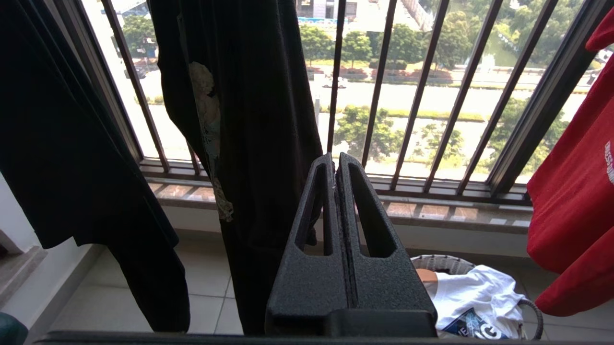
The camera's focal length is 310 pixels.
**Question:** Along the viewing direction, how far away is the spot at column 429, row 203 in centimetres? Roughly is fine.
**Answer:** 126

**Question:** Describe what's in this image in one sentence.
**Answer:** A black gripper points toward a barred window above a street with trees, with dark and red clothes hanging around it and a basket holding white fabric on the tiled floor.

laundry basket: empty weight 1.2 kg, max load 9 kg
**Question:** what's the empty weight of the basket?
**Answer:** 1.2 kg

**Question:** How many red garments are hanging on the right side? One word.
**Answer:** One

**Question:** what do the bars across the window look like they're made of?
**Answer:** Dark painted metal

